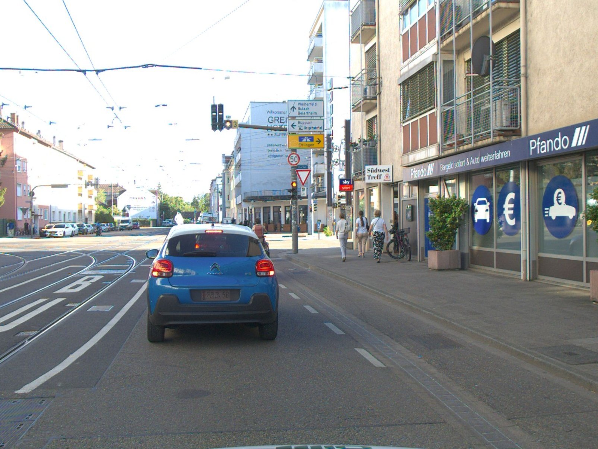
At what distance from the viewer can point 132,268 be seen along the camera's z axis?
771 inches

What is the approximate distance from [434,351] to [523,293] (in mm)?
4411

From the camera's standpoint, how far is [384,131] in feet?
76.0

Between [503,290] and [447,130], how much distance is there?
5.81 m

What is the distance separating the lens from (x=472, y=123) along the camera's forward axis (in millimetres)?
14178

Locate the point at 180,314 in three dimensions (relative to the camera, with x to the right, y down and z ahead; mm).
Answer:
(-1425, 1029, 7248)

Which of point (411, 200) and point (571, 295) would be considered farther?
point (411, 200)

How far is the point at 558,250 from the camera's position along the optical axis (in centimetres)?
1223

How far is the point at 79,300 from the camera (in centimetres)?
1176

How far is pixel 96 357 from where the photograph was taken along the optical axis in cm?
679

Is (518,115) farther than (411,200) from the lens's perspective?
No

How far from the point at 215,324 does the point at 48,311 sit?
4.16 metres

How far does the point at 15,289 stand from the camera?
1377 centimetres

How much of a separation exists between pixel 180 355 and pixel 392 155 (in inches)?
640

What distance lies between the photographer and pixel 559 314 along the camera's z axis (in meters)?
8.79

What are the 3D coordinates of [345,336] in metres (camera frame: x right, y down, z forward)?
(0.63, 1.45, 8.25)

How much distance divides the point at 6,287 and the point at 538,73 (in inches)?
504

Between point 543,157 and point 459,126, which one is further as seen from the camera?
point 459,126

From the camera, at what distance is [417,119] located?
18131 mm

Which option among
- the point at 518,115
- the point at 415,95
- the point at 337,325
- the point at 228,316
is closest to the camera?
the point at 228,316

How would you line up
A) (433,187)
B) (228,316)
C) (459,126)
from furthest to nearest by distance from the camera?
(433,187), (459,126), (228,316)

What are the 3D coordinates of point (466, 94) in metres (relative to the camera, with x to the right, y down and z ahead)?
(4.08, -3.01, 14.73)

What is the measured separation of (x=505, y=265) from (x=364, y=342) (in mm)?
7456
